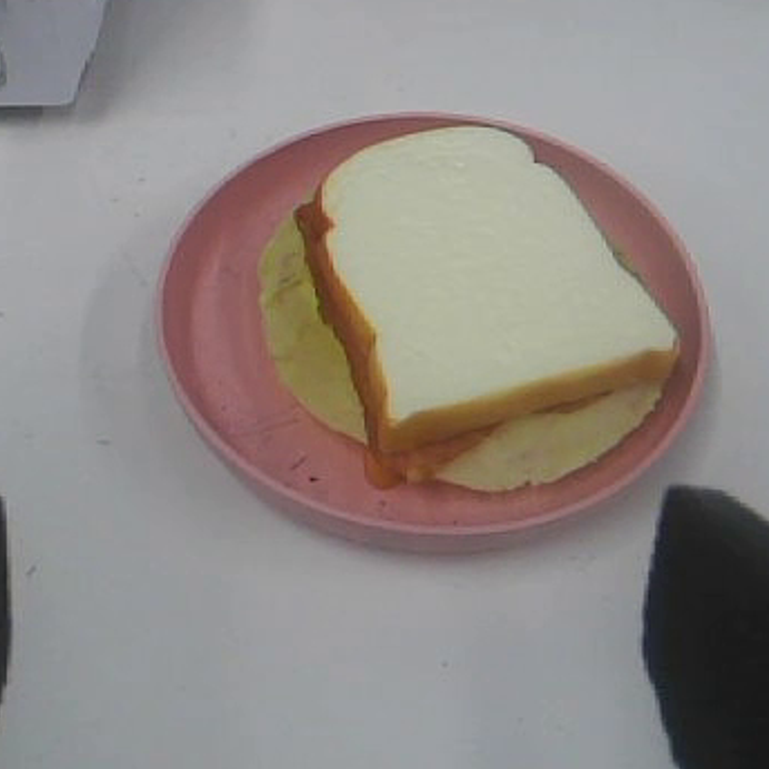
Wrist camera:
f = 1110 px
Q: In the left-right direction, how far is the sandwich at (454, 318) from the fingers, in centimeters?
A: right by 5.0 cm
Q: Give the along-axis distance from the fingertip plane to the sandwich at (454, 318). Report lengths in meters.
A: about 0.261 m
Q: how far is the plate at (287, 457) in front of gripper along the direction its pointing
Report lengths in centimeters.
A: about 26.2 cm
